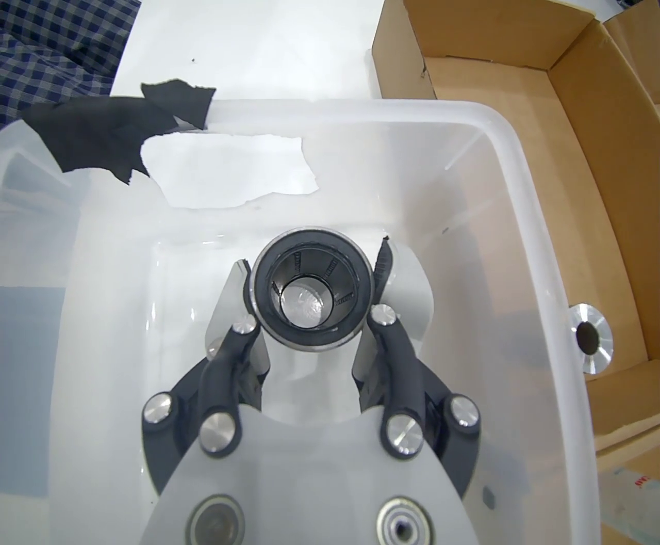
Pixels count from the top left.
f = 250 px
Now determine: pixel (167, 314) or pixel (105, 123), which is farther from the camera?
Pixel (167, 314) lies farther out.
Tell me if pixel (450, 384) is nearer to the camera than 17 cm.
yes
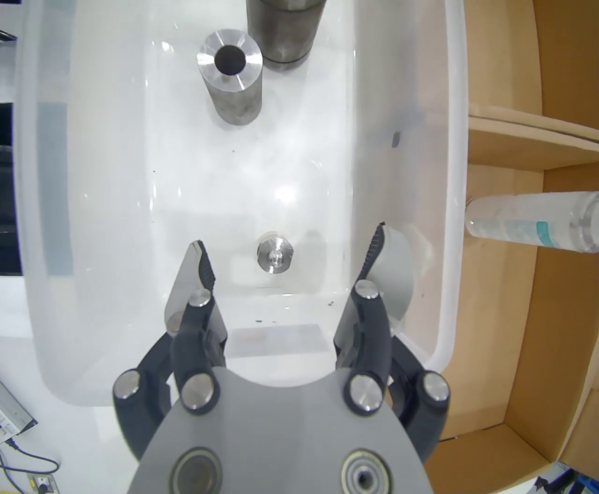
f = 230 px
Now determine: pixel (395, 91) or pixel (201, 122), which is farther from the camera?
Pixel (201, 122) lies farther out.
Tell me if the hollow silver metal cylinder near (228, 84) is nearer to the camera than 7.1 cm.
no
